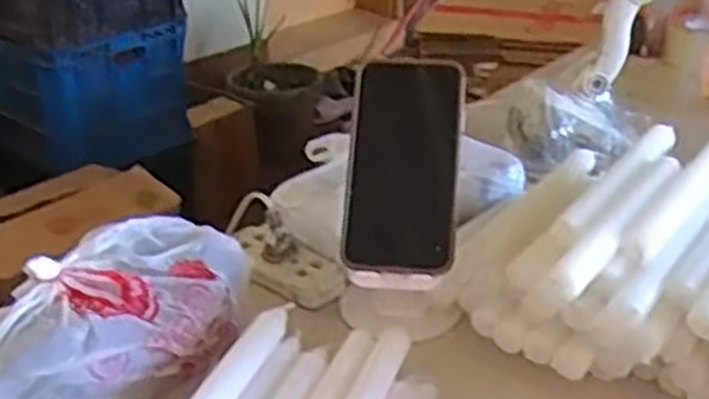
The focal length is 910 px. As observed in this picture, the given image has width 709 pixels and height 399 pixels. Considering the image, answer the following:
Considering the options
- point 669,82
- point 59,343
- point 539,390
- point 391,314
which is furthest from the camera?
point 669,82

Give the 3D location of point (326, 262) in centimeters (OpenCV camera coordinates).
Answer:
(-2.3, 5.1, 73.6)

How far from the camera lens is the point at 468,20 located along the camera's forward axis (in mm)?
1691

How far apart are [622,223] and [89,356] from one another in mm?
350

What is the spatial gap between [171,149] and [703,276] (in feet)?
5.393

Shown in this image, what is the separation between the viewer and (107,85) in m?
1.875

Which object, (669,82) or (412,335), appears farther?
(669,82)

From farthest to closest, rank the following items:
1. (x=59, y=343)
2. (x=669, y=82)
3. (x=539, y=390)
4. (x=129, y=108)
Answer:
(x=129, y=108), (x=669, y=82), (x=539, y=390), (x=59, y=343)

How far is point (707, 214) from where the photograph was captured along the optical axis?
625 mm

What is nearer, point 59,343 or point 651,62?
point 59,343

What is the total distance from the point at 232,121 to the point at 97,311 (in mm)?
1816

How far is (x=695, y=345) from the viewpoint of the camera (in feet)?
1.912

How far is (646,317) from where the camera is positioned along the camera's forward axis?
550mm

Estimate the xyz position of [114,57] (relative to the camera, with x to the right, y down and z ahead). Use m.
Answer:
(-0.486, -0.288, 1.857)

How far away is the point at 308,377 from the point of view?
1.963 feet

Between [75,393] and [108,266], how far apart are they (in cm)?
9.3

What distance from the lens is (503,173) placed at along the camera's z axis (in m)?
0.822

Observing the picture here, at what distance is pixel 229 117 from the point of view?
2363mm

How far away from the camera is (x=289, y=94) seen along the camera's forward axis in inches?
107.38

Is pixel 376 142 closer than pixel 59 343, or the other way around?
pixel 59 343

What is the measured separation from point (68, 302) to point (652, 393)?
393 mm

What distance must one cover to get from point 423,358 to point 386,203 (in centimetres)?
11.2

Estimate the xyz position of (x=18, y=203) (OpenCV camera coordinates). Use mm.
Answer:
(-577, 6, 1595)
